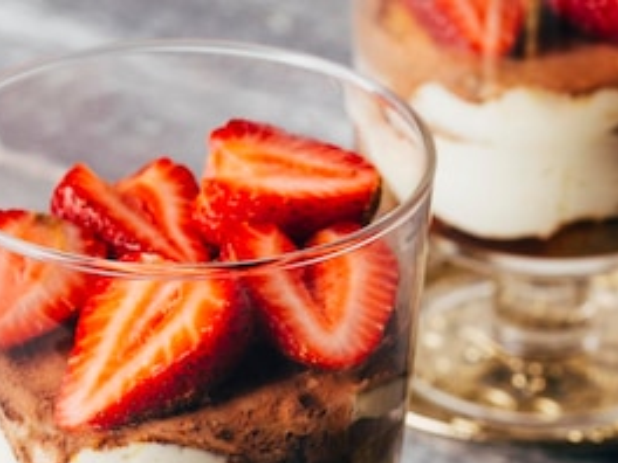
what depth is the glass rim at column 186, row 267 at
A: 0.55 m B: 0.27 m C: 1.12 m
A
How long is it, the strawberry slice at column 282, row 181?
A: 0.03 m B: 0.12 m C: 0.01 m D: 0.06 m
A
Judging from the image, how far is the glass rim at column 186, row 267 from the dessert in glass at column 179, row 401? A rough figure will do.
0.02 m.
